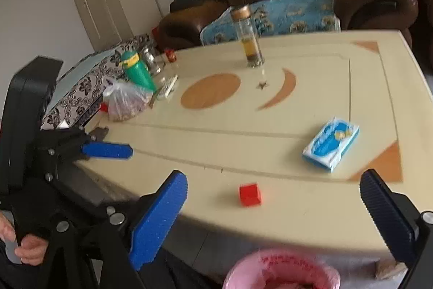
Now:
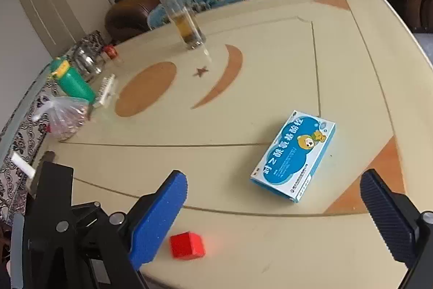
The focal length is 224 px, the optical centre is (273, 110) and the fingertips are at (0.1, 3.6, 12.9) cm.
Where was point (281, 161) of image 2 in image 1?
[323, 145]
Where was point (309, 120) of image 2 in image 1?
[343, 123]
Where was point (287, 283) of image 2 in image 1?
[319, 223]
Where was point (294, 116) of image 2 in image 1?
[334, 119]
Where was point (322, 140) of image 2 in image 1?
[350, 135]
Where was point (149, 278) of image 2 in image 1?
[210, 224]
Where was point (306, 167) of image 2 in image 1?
[339, 150]
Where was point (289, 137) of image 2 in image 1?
[329, 131]
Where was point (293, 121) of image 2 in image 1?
[333, 123]
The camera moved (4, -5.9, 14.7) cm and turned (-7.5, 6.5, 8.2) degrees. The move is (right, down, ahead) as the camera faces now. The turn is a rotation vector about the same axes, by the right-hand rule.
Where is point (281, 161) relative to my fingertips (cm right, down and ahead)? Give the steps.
Same point in image 1: (323, 145)
Lens distortion: small
Corrected for the turn = (323, 145) rotated by (7.5, -6.5, -8.2) degrees = (299, 110)
Parallax in y = 110 - 161 = -51 px
Pixels from centre = 110 - 110 = 0 px
Depth = (focal length · move down - pixels from centre · move ahead) / parallax = (224 · (-5.9) - 0 · 14.7) / (-51) = (-1321.6 - 0) / (-51) = -1321.6 / (-51) = 25.9 cm
Right of the camera = (x - centre x) · depth / focal length = (281 - 273) · 25.9 / 224 = 0.9 cm
Down from the camera = (y - centre y) · depth / focal length = (161 - 110) · 25.9 / 224 = 5.9 cm
Offset = (right, down, depth) - fingertips = (0.9, 5.9, 25.9) - (0.1, 3.6, 12.9) = (0.8, 2.3, 13.0) cm
Between the fingers? no
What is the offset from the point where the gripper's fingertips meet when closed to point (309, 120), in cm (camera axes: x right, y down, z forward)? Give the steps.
Same point in image 1: (343, 123)
Lens distortion: small
Corrected for the turn = (343, 123) rotated by (7.5, -6.5, -8.2) degrees = (315, 86)
Parallax in y = 86 - 120 = -34 px
Pixels from centre = 86 - 110 = -24 px
Depth = (focal length · move down - pixels from centre · move ahead) / parallax = (224 · (-5.9) - (-24) · 14.7) / (-34) = (-1321.6 - (-352.8)) / (-34) = -968.8 / (-34) = 28.5 cm
Right of the camera = (x - centre x) · depth / focal length = (309 - 273) · 28.5 / 224 = 4.6 cm
Down from the camera = (y - centre y) · depth / focal length = (120 - 110) · 28.5 / 224 = 1.3 cm
Offset = (right, down, depth) - fingertips = (4.6, 1.3, 28.5) - (0.1, 3.6, 12.9) = (4.5, -2.3, 15.6) cm
Between the fingers? no
